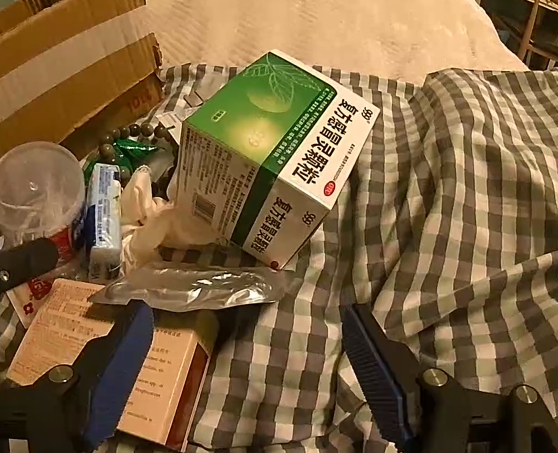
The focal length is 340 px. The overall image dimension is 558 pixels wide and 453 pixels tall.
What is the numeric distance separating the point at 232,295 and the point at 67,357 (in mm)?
93

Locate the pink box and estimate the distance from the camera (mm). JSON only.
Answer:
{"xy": [161, 383], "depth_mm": 132}

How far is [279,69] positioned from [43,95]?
0.184 metres

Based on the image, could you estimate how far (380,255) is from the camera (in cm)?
17.7

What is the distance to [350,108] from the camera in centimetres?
18.1

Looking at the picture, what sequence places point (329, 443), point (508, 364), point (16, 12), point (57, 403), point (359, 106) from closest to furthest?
1. point (57, 403)
2. point (508, 364)
3. point (329, 443)
4. point (359, 106)
5. point (16, 12)

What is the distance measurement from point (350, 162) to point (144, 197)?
0.127 meters

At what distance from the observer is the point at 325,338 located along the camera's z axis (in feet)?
0.564

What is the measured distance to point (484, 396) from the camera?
0.070 meters

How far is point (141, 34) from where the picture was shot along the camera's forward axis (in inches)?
10.45

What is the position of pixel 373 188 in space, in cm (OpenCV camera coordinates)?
(5.8, -2.3, 20.5)

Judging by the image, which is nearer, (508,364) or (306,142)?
(508,364)

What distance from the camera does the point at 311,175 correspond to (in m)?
0.149

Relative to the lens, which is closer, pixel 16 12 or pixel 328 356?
pixel 328 356

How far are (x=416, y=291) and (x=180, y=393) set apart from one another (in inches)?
4.70

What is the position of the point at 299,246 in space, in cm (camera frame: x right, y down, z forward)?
(1.1, 1.0, 17.5)

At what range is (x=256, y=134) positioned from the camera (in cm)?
15.1

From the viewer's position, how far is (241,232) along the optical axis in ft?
0.621
